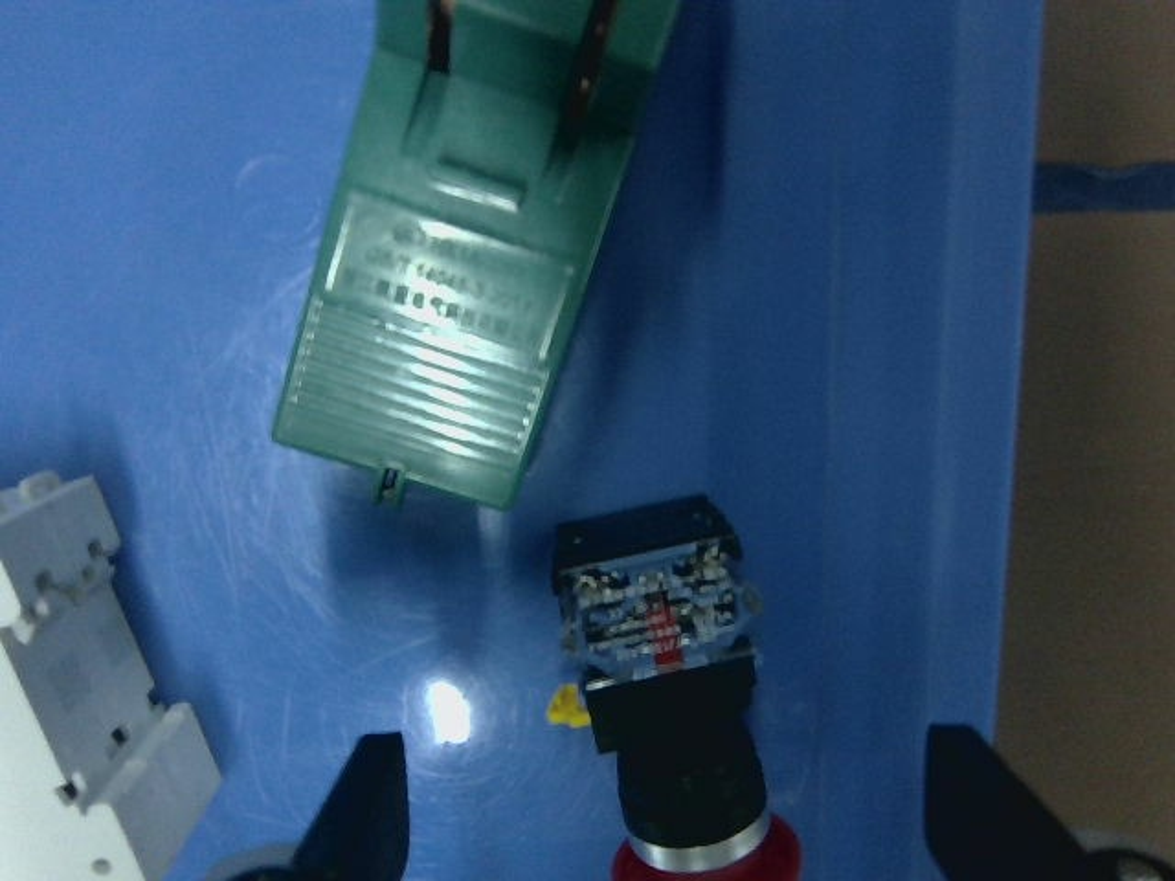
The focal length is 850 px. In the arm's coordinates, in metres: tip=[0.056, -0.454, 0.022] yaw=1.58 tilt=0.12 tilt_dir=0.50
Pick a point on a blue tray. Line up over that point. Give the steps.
Blue tray: pixel (863, 366)
Where the gripper would land: (658, 748)
Gap right in the image: about 0.044 m
Gap up in the image: about 0.069 m
Image right, in the arm's axes = (cos(yaw), sin(yaw)) = (cos(1.58), sin(1.58)) = (-0.009, 1.000)
Image up, in the arm's axes = (-sin(yaw), cos(yaw)) = (-1.000, -0.009)
Move = gap right * image right + gap up * image up = 0.044 * (-0.009, 1.000) + 0.069 * (-1.000, -0.009) = (-0.069, 0.043) m
Goal = tip + move = (0.056, -0.454) + (-0.069, 0.043) = (-0.013, -0.411) m
Length of the move = sqrt((-0.069)^2 + 0.043^2) = 0.081 m
Lined up before moving (within 0.02 m)? 0.081 >= 0.02, so no
